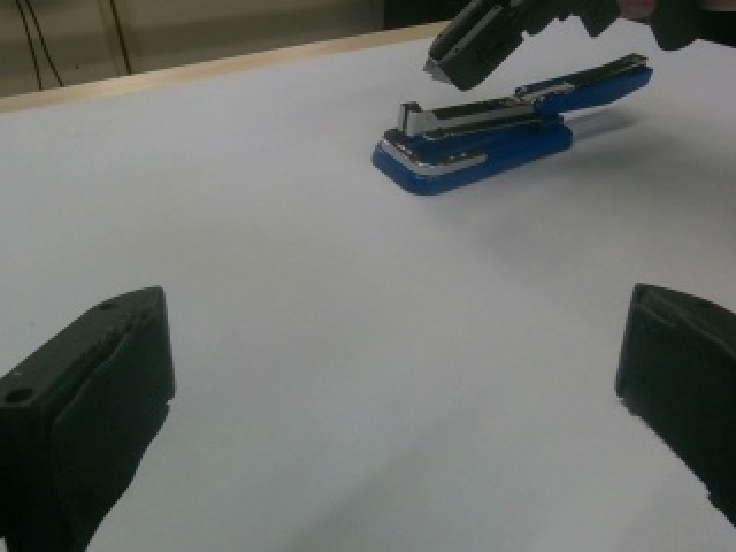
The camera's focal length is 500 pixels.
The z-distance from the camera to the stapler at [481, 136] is 30.5 centimetres.
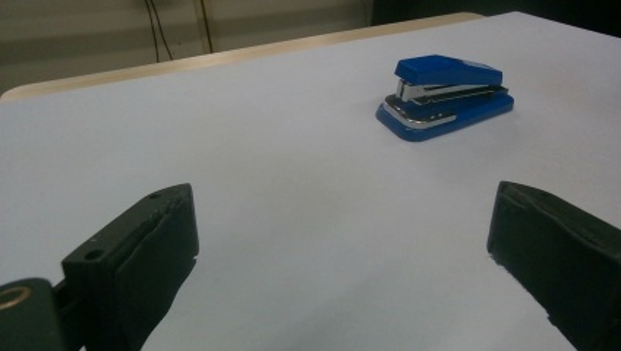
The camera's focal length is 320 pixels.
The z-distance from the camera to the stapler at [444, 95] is 27.7 centimetres.
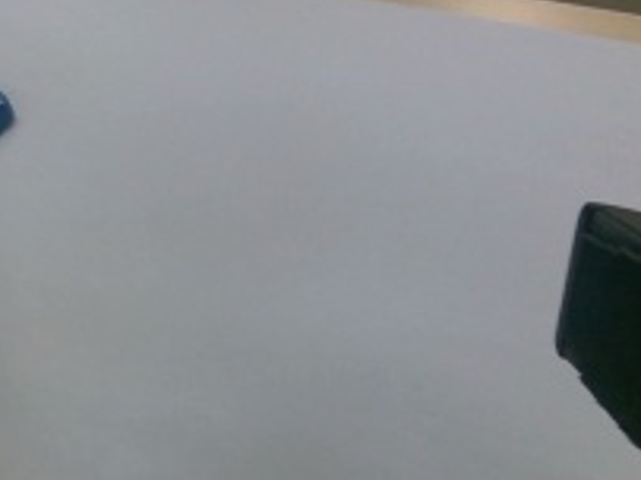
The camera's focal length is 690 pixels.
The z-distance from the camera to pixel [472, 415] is 18.6 centimetres.
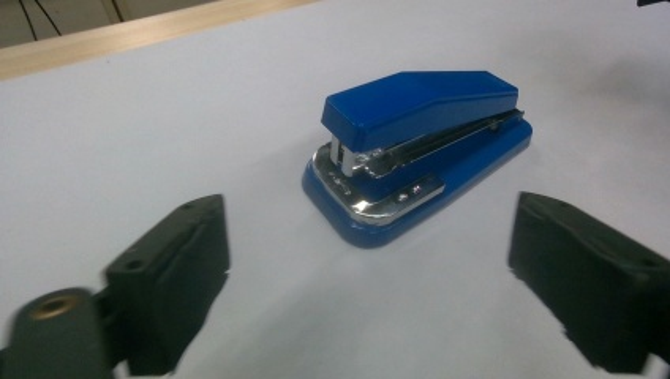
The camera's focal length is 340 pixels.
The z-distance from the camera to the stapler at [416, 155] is 15.7 centimetres.
